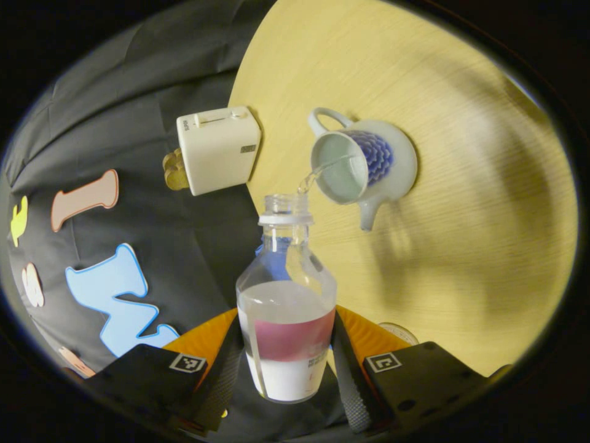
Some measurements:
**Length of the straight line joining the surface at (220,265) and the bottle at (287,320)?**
43.6 cm

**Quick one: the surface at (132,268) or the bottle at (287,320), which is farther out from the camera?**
the surface at (132,268)

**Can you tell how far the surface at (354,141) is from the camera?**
12.6 cm

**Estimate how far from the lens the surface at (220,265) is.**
47.5 cm

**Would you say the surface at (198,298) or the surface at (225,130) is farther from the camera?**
the surface at (198,298)

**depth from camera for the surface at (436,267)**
17.0 cm

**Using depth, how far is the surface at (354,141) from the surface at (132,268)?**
56.9 cm

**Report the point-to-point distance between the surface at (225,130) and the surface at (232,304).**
46.2 cm

